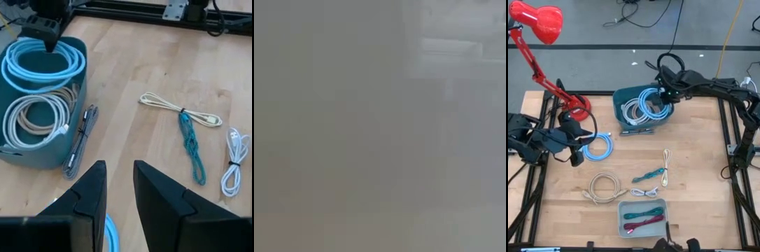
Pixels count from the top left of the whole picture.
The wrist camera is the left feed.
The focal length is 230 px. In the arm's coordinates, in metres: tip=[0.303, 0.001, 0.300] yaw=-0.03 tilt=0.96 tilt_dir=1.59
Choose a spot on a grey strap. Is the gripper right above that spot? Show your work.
Grey strap: at (80, 140)
Going straight down, the gripper lands at: (118, 249)
Offset right in the picture ≈ -0.068 m
Offset up in the picture ≈ 0.199 m
Picture right, in the arm's axes = (cos(yaw), sin(yaw)) = (cos(-0.03), sin(-0.03)) = (1.000, -0.030)
Picture up, in the arm's axes = (-sin(yaw), cos(yaw)) = (0.030, 1.000)
Move = offset right · picture right + offset up · picture up = -0.068 · (1.000, -0.030) + 0.199 · (0.030, 1.000) = (-0.062, 0.201) m
Target = tip + move = (0.303, 0.001) + (-0.062, 0.201) = (0.241, 0.202) m
Length of the move = √((-0.062)² + 0.201²) = 0.210 m
Lined up (within 0.02 m)? 0.210 ≥ 0.02, so no
